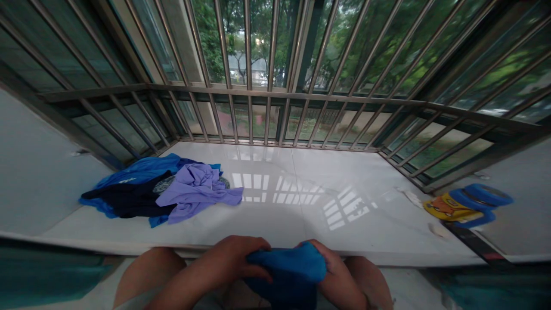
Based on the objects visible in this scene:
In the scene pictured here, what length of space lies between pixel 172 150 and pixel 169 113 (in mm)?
308

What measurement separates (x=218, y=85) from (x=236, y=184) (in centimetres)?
115.6

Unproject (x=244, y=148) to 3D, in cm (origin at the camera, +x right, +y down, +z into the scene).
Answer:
(-19.5, -2.3, 96.4)

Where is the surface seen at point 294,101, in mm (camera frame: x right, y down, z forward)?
(128, -371, 763)

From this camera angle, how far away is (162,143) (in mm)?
875

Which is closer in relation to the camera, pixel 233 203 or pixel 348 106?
pixel 233 203

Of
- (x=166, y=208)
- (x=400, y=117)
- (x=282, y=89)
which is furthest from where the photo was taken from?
(x=400, y=117)

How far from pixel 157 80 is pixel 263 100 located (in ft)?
1.78

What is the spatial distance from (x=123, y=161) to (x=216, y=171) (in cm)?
48.2

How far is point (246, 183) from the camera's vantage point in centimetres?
141.3

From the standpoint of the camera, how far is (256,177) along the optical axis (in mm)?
1338

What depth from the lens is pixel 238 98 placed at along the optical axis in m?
0.78

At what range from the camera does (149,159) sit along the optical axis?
2.122 ft

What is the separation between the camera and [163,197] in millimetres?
448

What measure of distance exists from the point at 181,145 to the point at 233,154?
0.35m

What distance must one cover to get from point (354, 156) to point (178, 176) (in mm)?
1059

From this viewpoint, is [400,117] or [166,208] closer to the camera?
[166,208]

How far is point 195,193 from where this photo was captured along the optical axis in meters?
0.49

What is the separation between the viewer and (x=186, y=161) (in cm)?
71.4

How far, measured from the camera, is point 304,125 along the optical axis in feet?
15.64

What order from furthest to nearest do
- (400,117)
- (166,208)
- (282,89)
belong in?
1. (400,117)
2. (282,89)
3. (166,208)

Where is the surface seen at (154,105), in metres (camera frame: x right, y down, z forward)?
(-0.634, -0.325, 0.719)

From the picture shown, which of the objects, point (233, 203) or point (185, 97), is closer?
point (233, 203)
